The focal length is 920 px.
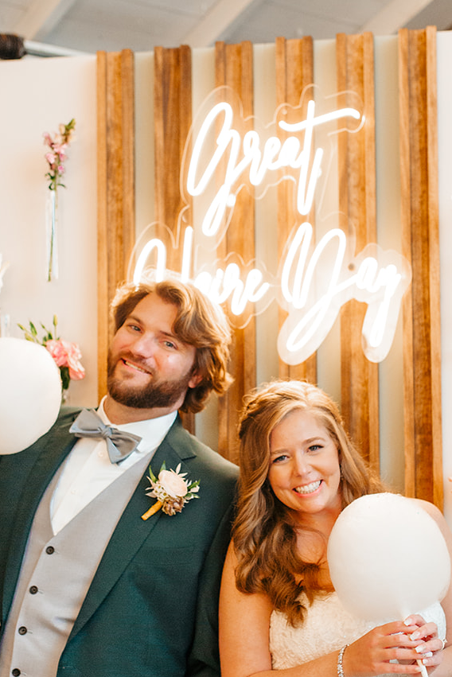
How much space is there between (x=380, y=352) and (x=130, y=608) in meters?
0.98

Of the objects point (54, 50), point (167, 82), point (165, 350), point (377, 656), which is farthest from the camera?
point (54, 50)

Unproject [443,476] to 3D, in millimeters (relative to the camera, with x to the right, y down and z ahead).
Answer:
(586, 371, 2444)

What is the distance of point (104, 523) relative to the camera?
2.15 metres

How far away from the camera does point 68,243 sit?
2.76 meters

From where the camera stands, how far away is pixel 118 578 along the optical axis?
6.81 ft

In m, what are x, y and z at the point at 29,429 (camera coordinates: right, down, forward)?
(-0.42, 0.20, 1.96)

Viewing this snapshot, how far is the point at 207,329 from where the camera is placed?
7.83ft

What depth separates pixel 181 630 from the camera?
2.12 meters

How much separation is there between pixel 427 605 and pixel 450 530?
656 millimetres

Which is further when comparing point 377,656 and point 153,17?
point 153,17

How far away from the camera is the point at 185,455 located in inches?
89.6

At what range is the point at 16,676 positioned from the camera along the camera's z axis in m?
2.06

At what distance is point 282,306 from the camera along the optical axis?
2598 mm

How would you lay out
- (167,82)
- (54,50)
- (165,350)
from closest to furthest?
(165,350) < (167,82) < (54,50)

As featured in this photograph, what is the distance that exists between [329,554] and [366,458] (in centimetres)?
75

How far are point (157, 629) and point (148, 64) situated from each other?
5.43 feet

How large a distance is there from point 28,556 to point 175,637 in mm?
405

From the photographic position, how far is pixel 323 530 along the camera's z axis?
2.16m

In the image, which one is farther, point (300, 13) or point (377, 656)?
point (300, 13)

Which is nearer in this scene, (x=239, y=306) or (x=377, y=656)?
(x=377, y=656)

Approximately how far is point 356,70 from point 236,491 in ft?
4.10

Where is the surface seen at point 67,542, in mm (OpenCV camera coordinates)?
(-375, 482, 2129)
